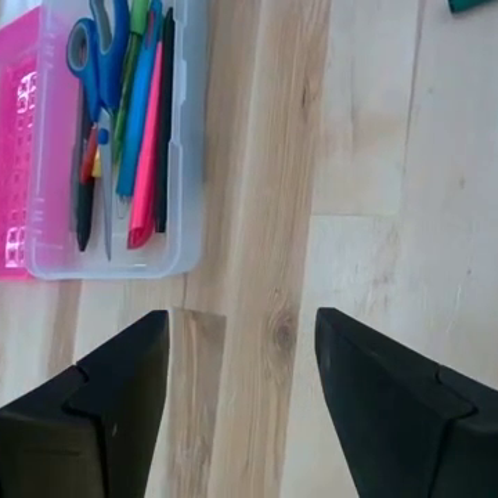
To point the jaws dead-on at the box at [126, 139], how much should they move horizontally and vertically in the gripper's frame? Answer: left 61 mm / up 26 mm
How much more forward travel do the fingers need to be level with the box at [126, 139]? Answer: about 201 mm
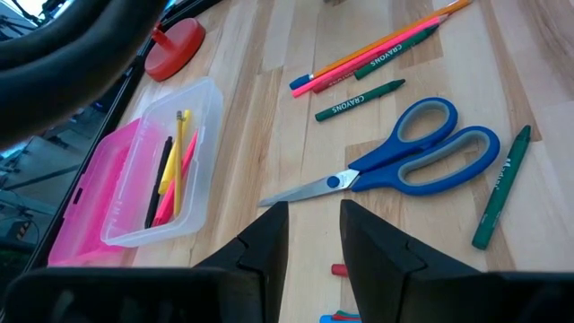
To point the jaws dead-on at the green crayon at [358, 100], how much should they move horizontally and vertically in the gripper's frame? Answer: right 55 mm / up 19 mm
How much more forward travel do the fingers need to be level with the green crayon at [358, 100]? Answer: about 182 mm
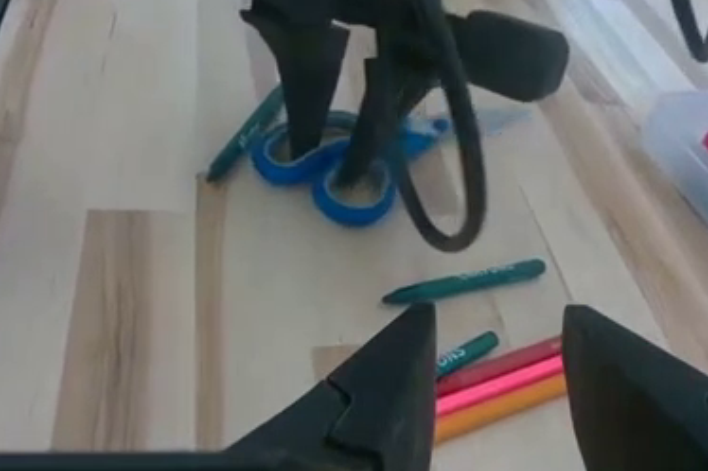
How much more forward travel do the fingers need to be level with the scissors at [332, 171]? Answer: about 201 mm
